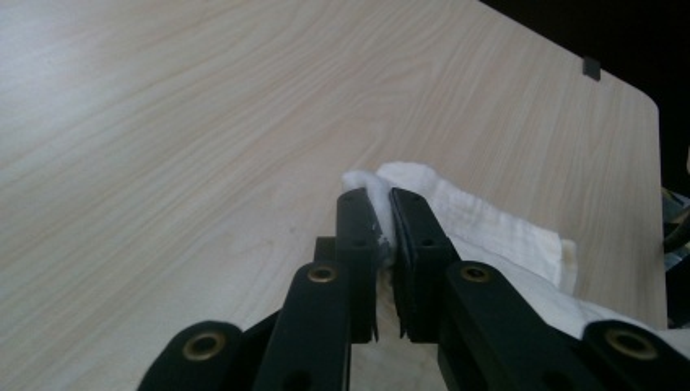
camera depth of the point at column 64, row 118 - 20 centimeters.
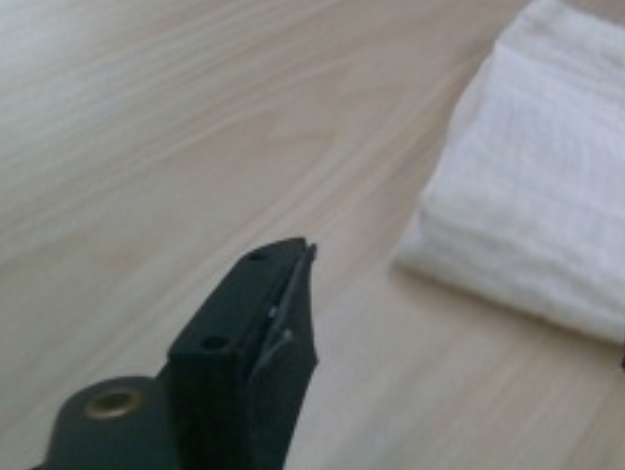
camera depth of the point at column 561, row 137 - 21 centimeters.
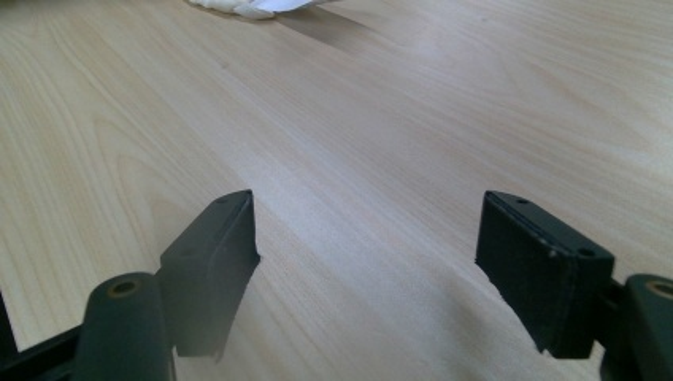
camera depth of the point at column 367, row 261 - 13 centimeters.
